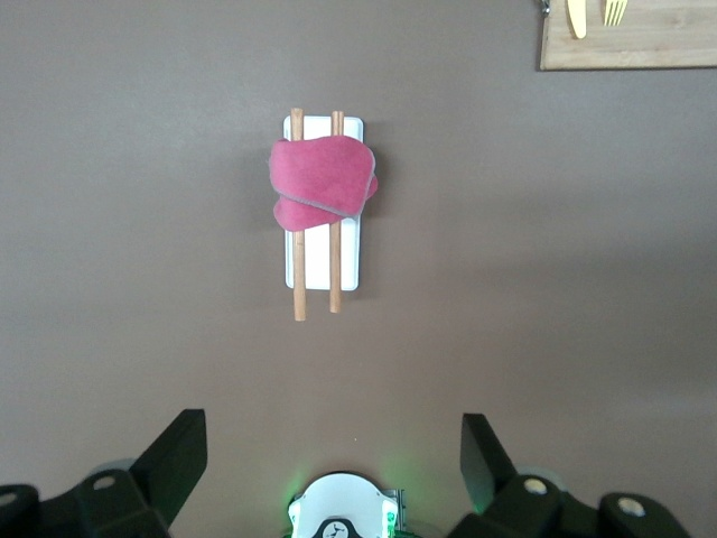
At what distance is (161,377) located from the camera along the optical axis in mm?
689

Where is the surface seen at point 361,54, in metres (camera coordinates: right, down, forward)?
(-0.001, -0.283, 0.558)

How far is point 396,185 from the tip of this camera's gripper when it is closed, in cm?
48.0

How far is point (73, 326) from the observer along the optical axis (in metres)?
0.667

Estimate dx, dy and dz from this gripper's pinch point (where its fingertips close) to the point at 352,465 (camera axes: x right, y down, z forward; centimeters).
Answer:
(-0.6, 26.1, 56.5)

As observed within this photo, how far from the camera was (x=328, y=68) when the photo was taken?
564 mm

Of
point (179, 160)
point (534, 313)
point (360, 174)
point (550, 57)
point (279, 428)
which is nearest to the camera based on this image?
point (360, 174)

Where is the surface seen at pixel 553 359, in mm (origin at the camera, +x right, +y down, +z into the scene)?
(297, 132, 669)

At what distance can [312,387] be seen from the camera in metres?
0.690

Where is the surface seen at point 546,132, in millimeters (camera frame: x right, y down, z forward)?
(248, -190, 581)

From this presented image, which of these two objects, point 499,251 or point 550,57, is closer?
point 550,57

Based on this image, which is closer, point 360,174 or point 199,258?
point 360,174

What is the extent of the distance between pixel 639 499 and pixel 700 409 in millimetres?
778

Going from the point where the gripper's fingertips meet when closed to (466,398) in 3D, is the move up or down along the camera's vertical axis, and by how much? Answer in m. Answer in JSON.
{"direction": "down", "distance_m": 0.136}

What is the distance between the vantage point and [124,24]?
0.552 metres

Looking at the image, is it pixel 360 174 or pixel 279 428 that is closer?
pixel 360 174

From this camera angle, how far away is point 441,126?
0.581 metres

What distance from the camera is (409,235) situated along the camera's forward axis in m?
0.622

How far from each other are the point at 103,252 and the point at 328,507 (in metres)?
0.524

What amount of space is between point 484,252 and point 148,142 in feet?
1.621

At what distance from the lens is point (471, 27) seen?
54.8cm

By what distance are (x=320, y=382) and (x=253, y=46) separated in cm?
49.0

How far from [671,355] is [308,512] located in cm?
62.6

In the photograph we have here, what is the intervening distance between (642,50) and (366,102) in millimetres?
353

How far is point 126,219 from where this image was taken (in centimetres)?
62.1

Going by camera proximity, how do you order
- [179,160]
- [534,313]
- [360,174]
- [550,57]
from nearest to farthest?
[360,174] → [550,57] → [179,160] → [534,313]

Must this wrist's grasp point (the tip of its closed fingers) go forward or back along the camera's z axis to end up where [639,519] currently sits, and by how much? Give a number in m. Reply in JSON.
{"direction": "back", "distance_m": 0.073}
